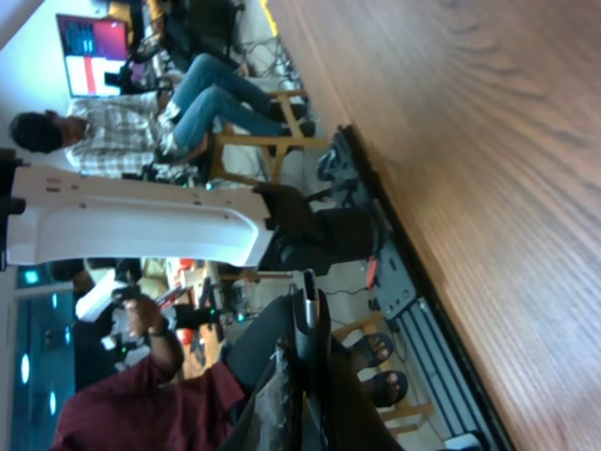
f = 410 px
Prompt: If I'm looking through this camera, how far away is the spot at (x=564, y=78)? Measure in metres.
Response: The spot at (x=564, y=78) appears at a camera distance of 0.27 metres.

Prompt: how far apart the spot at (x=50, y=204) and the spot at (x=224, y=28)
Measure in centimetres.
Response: Going straight from the spot at (x=50, y=204) to the spot at (x=224, y=28) covers 367 centimetres.

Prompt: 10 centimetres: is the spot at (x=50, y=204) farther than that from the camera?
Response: yes

